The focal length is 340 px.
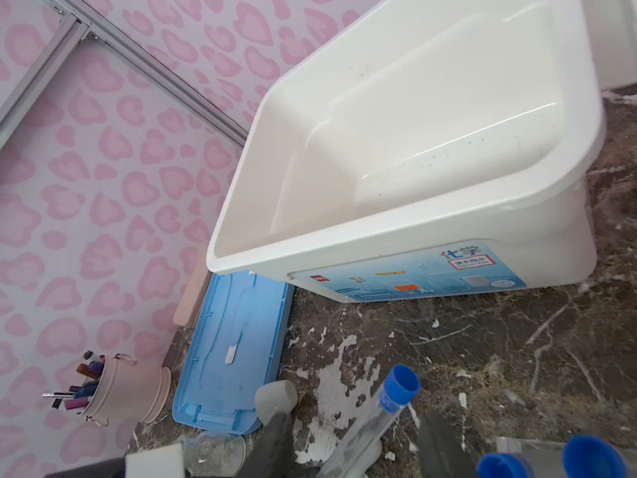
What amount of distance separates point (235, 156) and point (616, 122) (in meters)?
0.809

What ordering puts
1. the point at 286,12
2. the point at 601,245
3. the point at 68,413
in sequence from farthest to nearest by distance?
the point at 68,413 > the point at 286,12 > the point at 601,245

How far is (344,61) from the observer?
1.190ft

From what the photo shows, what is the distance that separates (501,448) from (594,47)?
258 mm

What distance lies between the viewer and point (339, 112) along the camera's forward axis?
0.419 metres

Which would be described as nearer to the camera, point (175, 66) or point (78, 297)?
point (78, 297)

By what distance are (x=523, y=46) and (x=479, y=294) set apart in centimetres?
21.4

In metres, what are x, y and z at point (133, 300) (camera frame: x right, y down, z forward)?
(-0.385, 0.122, 0.772)

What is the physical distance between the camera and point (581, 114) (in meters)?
0.131

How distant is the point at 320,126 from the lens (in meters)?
0.444

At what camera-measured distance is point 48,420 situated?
0.683m

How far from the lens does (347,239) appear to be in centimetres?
20.8

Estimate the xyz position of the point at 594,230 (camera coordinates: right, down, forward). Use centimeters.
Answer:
(22.6, -0.7, 25.8)

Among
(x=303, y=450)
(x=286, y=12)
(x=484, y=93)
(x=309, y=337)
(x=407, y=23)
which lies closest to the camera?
(x=407, y=23)

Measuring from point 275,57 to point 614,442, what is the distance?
0.675m

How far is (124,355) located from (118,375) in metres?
0.042

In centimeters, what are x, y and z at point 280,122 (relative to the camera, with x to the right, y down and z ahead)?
(-4.5, -13.4, 42.9)

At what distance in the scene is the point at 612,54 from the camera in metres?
0.160

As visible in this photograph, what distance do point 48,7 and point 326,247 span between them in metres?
0.794

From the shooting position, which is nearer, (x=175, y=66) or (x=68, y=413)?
(x=68, y=413)

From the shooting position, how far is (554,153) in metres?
0.133

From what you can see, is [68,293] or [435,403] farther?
[68,293]

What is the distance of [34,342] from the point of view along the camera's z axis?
26.52 inches
